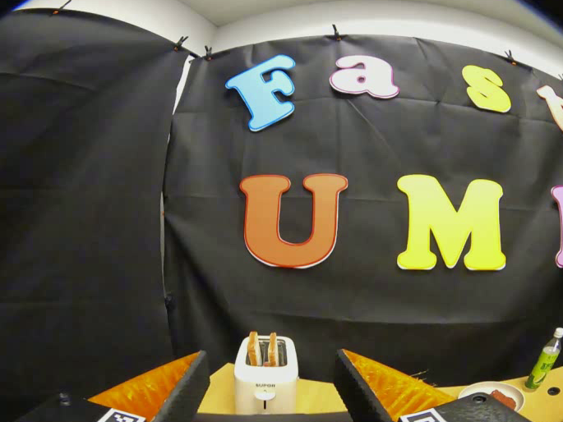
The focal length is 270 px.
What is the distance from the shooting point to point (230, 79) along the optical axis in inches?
35.94

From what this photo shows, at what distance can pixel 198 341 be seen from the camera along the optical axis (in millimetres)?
710

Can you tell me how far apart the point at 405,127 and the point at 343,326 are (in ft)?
2.231

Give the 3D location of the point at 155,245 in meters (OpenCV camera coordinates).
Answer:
(-0.397, 0.112, 0.752)

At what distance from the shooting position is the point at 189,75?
3.094 ft

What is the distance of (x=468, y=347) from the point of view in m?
0.490

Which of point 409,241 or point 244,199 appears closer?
point 409,241

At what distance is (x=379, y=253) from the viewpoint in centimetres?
64.3

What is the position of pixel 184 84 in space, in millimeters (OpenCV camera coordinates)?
(-400, -625, 933)

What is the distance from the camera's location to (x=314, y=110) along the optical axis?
0.797 metres

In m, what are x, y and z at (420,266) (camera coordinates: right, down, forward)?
(0.365, 0.154, 0.601)

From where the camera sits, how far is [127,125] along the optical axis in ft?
2.353

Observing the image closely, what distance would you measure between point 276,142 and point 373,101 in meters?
0.357

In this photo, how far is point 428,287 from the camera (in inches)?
22.80

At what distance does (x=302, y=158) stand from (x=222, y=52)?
0.756m

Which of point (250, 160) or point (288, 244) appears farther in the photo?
point (250, 160)

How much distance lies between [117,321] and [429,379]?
942 mm

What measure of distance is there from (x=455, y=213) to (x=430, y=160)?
0.615 ft

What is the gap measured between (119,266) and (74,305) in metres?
0.198

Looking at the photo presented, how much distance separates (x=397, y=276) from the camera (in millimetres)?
613

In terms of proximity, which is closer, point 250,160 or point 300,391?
point 300,391
